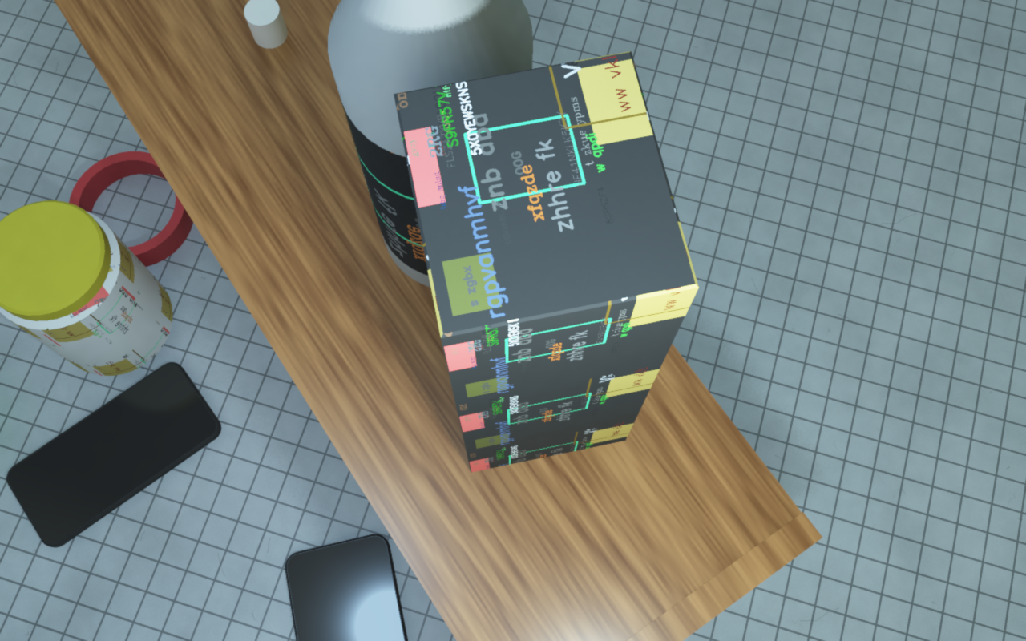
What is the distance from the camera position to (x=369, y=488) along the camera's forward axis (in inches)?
17.22

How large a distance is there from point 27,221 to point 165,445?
0.618 feet

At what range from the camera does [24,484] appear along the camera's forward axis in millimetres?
740

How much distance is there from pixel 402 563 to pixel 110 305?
270 millimetres

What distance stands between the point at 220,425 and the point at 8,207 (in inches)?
10.37

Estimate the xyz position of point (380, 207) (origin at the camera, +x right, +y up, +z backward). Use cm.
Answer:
(-5.4, 4.6, -41.1)

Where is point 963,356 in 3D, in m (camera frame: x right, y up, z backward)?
(0.346, -0.028, -0.779)

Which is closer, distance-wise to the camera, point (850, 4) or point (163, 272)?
point (163, 272)

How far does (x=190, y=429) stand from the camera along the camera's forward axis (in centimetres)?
75.3

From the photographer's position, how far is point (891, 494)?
744 millimetres

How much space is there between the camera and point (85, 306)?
0.67 metres

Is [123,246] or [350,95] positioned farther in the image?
[123,246]

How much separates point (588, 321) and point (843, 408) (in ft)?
1.79

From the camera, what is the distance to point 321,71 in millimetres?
505

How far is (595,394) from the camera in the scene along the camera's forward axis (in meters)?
0.35

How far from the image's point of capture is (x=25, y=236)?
26.18 inches

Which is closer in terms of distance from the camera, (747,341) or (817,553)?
(817,553)
